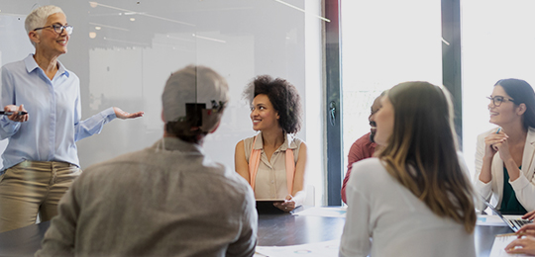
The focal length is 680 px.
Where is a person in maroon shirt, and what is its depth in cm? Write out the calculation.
Location: (362, 145)
Edges: (342, 200), (383, 92)
Apparent span = √((383 - 342)² + (200 - 92)²) = 116 px
Physical span ≈ 60.7 cm
Depth = focal length × physical span / apparent span = 680 × 60.7 / 116 = 355.8 cm
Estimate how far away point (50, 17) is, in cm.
309.8
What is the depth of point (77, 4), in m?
3.146
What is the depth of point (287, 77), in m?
3.527
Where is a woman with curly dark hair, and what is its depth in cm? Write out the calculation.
Location: (273, 143)
Edges: (269, 76), (278, 208)
Apparent span = √((278 - 269)² + (208 - 76)²) = 132 px
Physical span ≈ 69.5 cm
Depth = focal length × physical span / apparent span = 680 × 69.5 / 132 = 358.0 cm
